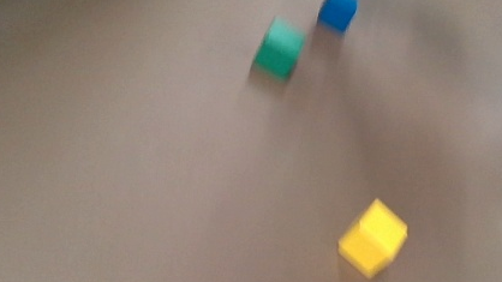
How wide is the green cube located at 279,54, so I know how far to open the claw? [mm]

roughly 53 millimetres

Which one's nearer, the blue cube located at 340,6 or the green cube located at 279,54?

The green cube is closer.

